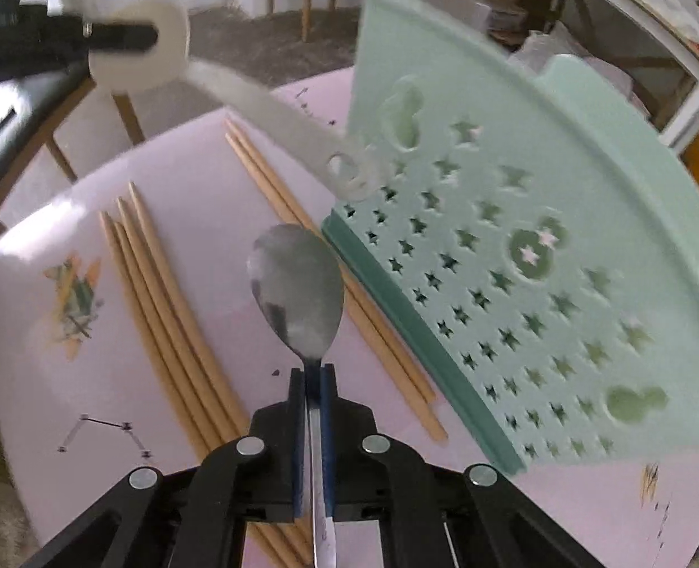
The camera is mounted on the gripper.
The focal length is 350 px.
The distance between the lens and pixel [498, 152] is 0.074 m.
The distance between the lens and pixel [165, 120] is 0.896 m.
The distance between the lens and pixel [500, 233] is 0.088 m.
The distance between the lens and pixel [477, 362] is 0.128 m.
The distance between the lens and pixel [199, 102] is 0.945 m.
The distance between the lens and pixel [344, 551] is 0.137 m.
